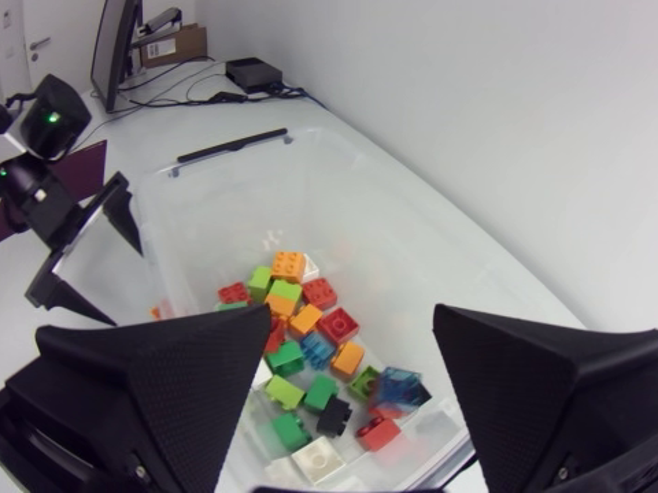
Taking depth into account, what's the distance between the surface at <166, 138> and the surface at <603, 108>? (Unit: m)
0.801 m

what's the real distance the surface at <417, 19> to the surface at <91, 292>
(Unit: m)
0.671 m

How far is the surface at <603, 108> from me, looking through this camera? (Unit: m)
0.241 m

i need the depth for the surface at <388, 136>
(Unit: m)
0.617 m

Between the surface at <91, 292> and the surface at <184, 49>, what's closest to the camera?
the surface at <91, 292>

Give the depth of the surface at <417, 19> relative to the camera. (Unit: m)
0.425 m

Of the two, the surface at <166, 138> and the surface at <163, 225>, which is closest to the camera?
the surface at <163, 225>

